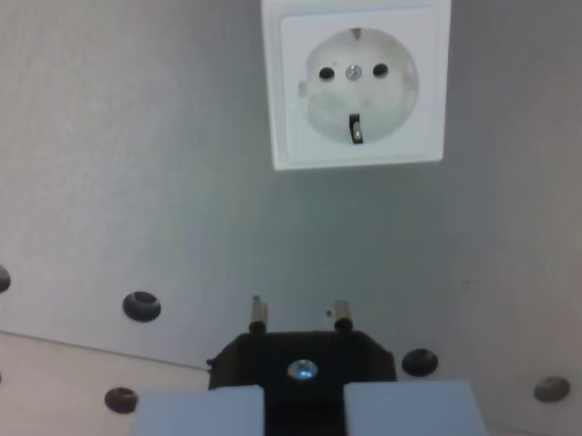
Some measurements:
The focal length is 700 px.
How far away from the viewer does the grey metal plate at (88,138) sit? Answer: about 0.296 m
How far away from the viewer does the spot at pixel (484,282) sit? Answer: about 0.329 m
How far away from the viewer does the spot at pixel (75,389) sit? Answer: about 0.361 m
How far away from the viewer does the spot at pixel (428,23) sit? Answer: about 0.222 m
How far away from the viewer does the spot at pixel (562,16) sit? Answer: about 0.271 m
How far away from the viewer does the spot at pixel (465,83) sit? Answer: about 0.284 m
